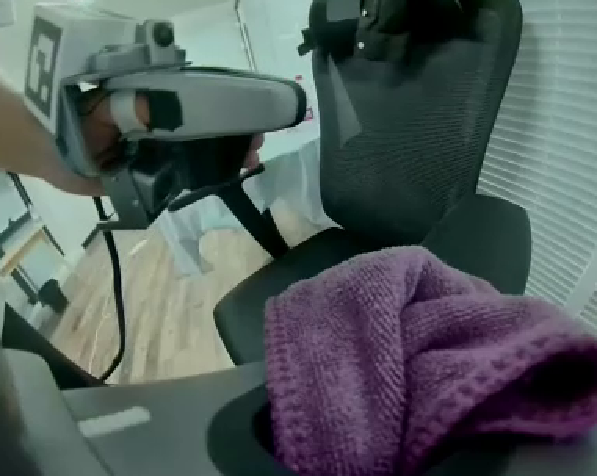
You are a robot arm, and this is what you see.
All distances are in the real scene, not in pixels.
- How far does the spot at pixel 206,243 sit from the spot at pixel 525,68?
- around 215 cm
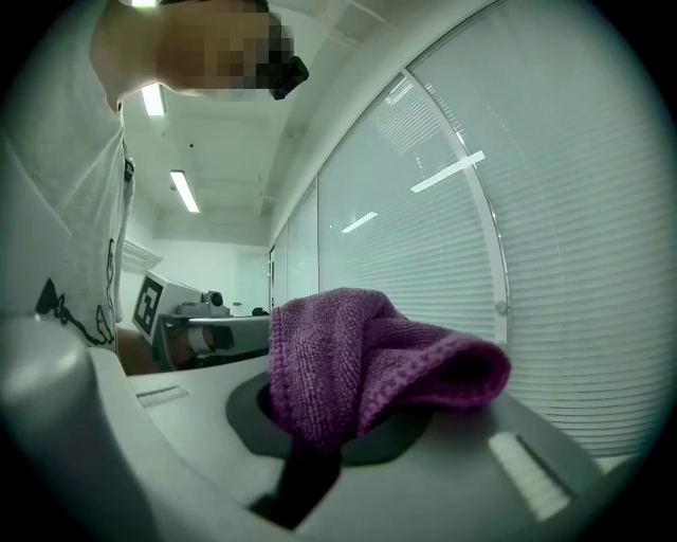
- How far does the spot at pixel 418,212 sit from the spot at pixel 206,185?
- around 401 cm
